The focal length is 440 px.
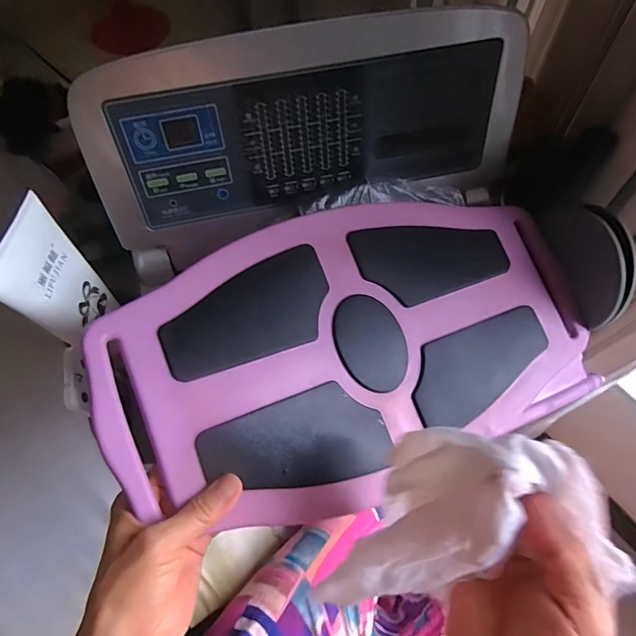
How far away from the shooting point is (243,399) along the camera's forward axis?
11.46 inches

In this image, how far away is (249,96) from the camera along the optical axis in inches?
12.82

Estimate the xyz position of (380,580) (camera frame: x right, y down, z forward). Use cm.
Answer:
(3.3, 14.0, 22.8)

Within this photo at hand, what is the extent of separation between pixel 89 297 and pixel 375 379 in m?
0.240

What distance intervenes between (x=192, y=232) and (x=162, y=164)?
0.203 feet

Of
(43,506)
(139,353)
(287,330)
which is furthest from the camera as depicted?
(43,506)

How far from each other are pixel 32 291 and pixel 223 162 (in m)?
0.168

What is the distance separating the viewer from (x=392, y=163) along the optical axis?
38.5 centimetres

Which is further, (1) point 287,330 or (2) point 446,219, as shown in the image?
(2) point 446,219

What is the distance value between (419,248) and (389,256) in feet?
0.096

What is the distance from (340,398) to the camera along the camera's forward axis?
0.318 meters

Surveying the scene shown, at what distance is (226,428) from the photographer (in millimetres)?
281

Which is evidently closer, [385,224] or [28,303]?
[28,303]

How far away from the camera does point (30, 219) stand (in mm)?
293

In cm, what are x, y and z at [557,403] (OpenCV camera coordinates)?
(19.9, 7.1, 36.5)

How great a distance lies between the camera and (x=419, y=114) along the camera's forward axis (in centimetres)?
36.5

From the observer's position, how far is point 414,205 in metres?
0.390

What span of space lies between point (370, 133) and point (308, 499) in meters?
0.288

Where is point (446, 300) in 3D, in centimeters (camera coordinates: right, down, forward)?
(10.7, -1.4, 36.8)

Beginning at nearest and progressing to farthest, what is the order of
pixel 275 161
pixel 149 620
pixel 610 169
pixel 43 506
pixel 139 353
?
pixel 149 620 → pixel 139 353 → pixel 275 161 → pixel 610 169 → pixel 43 506

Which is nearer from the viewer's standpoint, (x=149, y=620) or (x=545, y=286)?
(x=149, y=620)

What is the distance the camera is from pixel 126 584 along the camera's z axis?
0.220 meters

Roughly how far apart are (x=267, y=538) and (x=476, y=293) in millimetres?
409
